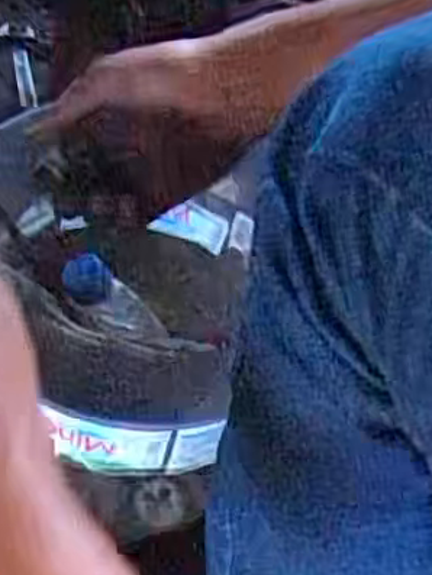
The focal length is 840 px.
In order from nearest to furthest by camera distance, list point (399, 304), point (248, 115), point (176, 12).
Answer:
point (399, 304) → point (248, 115) → point (176, 12)

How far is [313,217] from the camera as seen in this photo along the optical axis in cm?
29.9

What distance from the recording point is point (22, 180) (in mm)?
584

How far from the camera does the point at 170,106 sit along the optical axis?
46.3 centimetres

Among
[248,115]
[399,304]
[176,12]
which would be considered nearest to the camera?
[399,304]

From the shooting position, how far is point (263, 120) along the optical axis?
1.580 feet

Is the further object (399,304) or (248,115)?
(248,115)

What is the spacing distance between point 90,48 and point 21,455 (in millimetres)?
922

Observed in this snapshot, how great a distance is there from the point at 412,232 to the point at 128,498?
0.373 meters

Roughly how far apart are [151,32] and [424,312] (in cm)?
91.5

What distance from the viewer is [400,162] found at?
29.6 cm

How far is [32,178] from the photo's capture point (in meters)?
0.586

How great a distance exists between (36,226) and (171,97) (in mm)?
199

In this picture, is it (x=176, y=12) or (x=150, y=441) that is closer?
(x=150, y=441)

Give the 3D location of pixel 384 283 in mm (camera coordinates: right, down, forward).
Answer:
(59, -1, 309)

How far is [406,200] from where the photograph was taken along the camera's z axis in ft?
0.981

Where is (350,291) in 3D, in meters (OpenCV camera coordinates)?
(0.047, 0.002, 0.308)

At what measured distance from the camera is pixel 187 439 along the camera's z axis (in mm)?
529

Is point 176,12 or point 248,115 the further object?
point 176,12

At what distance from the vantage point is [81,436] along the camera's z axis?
0.517m

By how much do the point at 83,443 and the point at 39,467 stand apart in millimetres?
222

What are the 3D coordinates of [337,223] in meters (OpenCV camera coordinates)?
(0.041, -0.021, 0.301)

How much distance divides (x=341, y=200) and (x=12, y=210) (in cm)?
35.6
